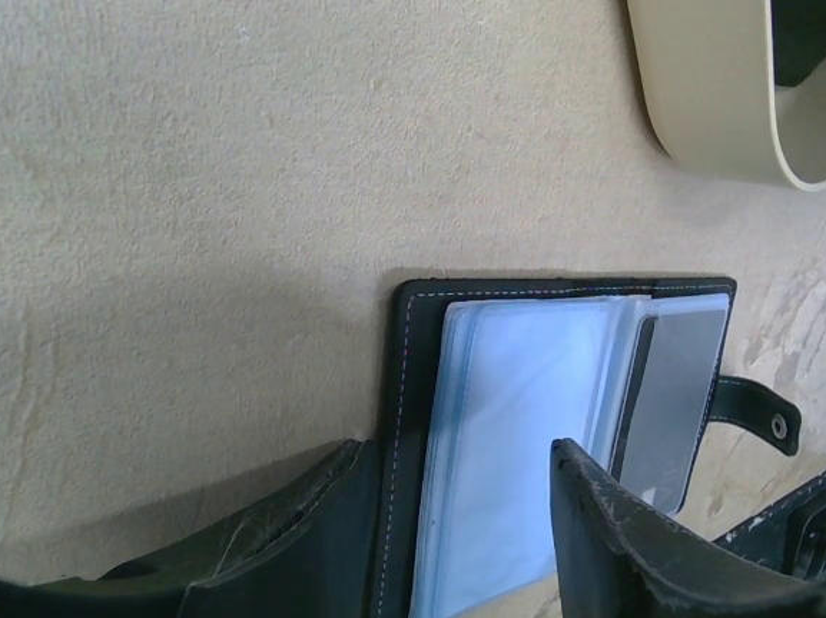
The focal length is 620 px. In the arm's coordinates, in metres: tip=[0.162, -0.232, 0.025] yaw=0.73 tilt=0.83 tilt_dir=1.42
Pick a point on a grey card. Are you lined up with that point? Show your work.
Grey card: at (672, 408)
Spot straight below the gripper: (434, 435)
Offset right in the image ≈ 0.102 m
Offset up in the image ≈ -0.021 m, ignoring height (the point only appears above the landing spot because of the viewpoint)
Image right, in the arm's axes = (cos(yaw), sin(yaw)) = (cos(0.73), sin(0.73)) = (0.745, 0.667)
Image up, in the arm's axes = (-sin(yaw), cos(yaw)) = (-0.667, 0.745)
Move = offset right × image right + offset up × image up = 0.102 × (0.745, 0.667) + (-0.021) × (-0.667, 0.745) = (0.090, 0.052) m
New position = tip + move = (0.162, -0.232) + (0.090, 0.052) = (0.252, -0.180) m
Distance to move = √(0.090² + 0.052²) = 0.104 m
Lined up (within 0.02 m)? 0.104 ≥ 0.02, so no
